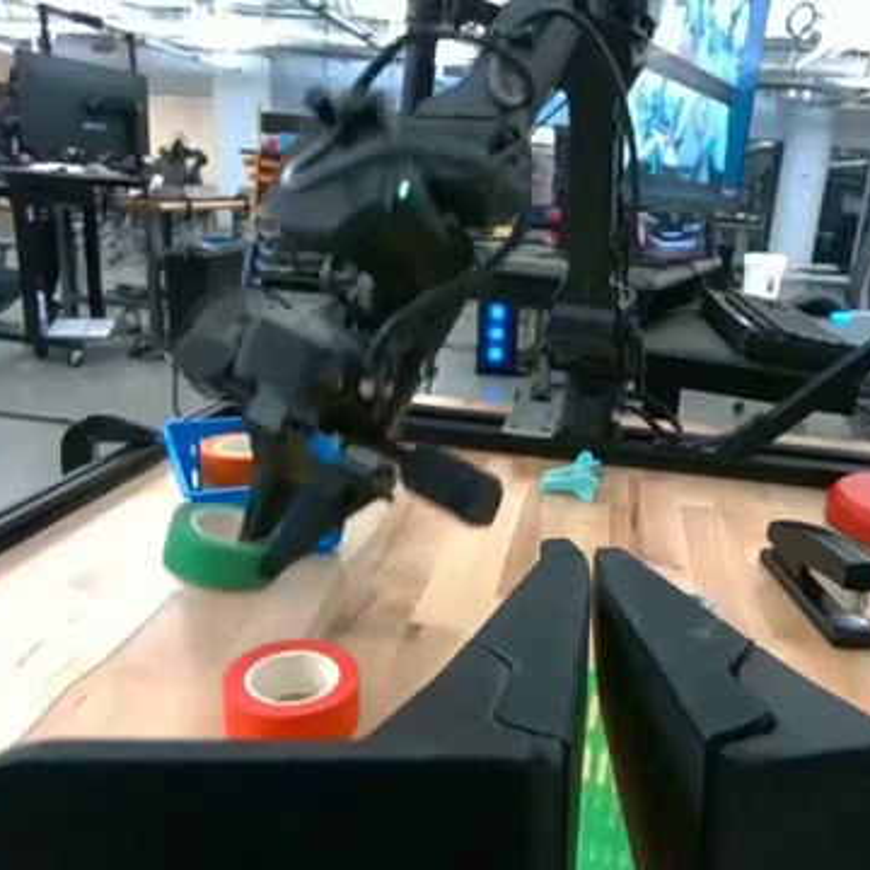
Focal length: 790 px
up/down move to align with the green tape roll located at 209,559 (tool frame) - down 0.15 meters
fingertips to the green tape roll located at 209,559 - 0.37 meters
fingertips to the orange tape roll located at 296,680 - 0.29 meters
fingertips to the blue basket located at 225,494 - 0.41 meters
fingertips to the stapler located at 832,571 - 0.40 meters
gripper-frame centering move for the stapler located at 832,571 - right 0.18 meters, down 0.18 meters
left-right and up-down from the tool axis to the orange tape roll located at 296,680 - left 0.12 meters, down 0.17 meters
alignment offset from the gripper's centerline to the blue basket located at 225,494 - left 0.19 meters, down 0.14 meters
